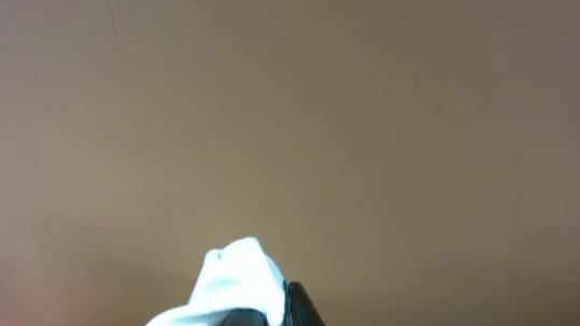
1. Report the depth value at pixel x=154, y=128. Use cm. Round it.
roughly 35 centimeters
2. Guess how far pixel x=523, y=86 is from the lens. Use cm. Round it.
roughly 28 centimeters
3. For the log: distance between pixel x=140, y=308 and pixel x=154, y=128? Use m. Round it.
roughly 0.34 meters
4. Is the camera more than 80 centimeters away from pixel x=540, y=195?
no
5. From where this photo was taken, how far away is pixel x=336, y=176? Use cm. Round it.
roughly 35 centimeters
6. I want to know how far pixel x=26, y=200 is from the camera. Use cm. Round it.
roughly 44 centimeters
